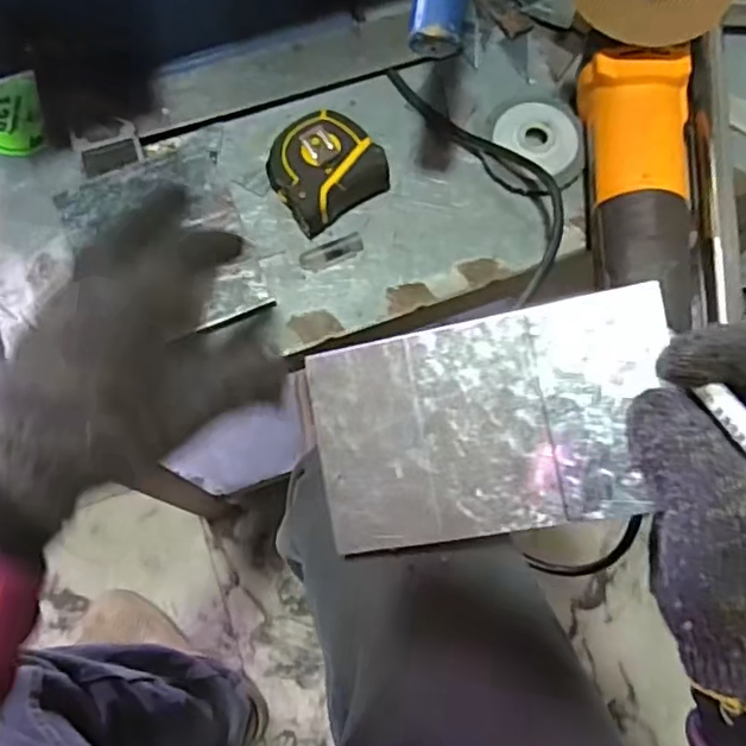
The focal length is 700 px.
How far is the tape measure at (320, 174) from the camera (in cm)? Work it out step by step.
Opposite edges: (279, 197), (371, 137)
True size ≈ 7.6 cm
Apparent size = √((371 − 279)² + (197 − 137)²) = 110 px
Depth = focal length × true size / apparent size = 700 × 7.6 / 110 = 48.4 cm
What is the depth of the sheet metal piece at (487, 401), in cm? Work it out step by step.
Opposite edges: (310, 408), (669, 336)
True size ≈ 17.0 cm
Apparent size = √((669 − 310)² + (408 − 336)²) = 366 px
Depth = focal length × true size / apparent size = 700 × 17.0 / 366 = 32.5 cm
